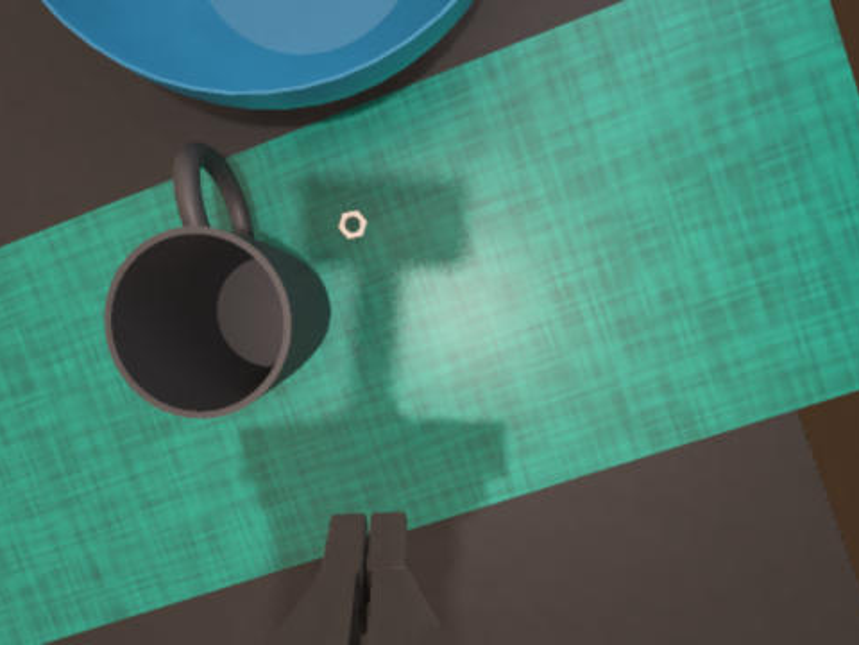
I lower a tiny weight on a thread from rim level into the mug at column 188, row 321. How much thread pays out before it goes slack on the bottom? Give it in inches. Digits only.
3.4
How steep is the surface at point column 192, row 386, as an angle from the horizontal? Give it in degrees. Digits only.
89
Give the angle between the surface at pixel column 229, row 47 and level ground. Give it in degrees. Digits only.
39
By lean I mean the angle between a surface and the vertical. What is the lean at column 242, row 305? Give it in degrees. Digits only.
90
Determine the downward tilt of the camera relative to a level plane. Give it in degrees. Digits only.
86
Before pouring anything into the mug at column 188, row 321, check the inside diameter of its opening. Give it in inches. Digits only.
2.6
